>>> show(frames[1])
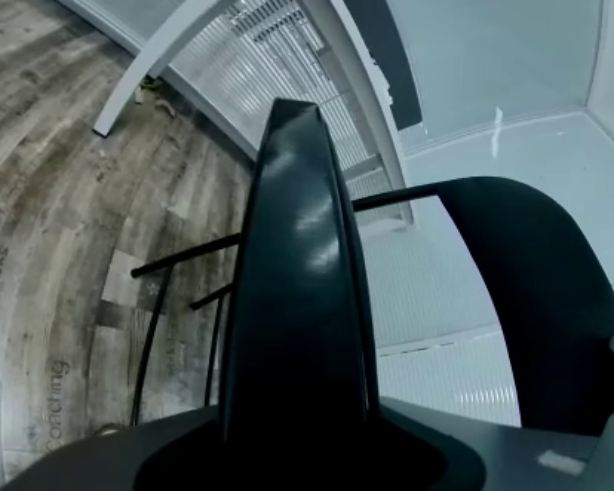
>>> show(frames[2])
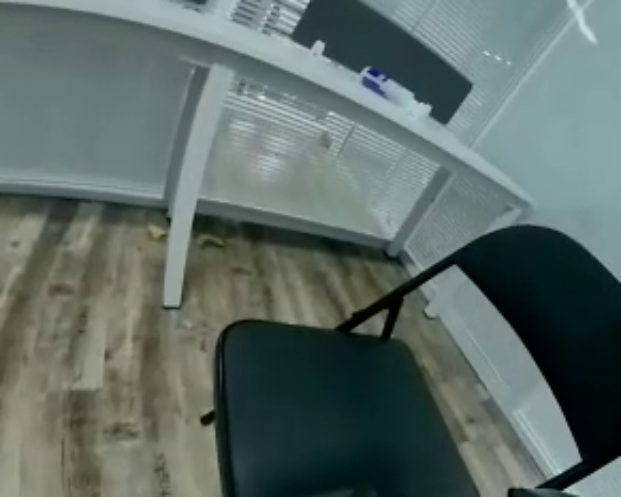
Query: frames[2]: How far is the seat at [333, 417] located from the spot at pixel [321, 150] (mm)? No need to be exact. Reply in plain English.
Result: Straight line: 1264 millimetres.
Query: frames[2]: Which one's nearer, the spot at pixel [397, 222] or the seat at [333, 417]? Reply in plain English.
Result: The seat at [333, 417] is closer to the camera.
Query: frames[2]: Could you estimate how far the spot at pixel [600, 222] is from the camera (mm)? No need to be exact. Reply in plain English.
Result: About 898 millimetres from the camera.
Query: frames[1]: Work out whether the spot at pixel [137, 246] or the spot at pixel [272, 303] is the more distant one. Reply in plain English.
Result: The spot at pixel [137, 246], I'd say.
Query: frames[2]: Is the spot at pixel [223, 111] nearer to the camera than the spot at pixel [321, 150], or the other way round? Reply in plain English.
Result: The spot at pixel [223, 111] is nearer.
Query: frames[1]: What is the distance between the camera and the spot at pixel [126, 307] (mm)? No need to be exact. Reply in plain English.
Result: Around 479 millimetres.
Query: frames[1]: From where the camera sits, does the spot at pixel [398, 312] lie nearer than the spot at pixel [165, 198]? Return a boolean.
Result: False
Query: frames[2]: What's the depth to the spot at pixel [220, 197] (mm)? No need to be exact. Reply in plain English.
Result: Estimated at 1534 millimetres.
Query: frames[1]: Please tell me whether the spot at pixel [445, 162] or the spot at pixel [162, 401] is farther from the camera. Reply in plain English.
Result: That would be the spot at pixel [445, 162].
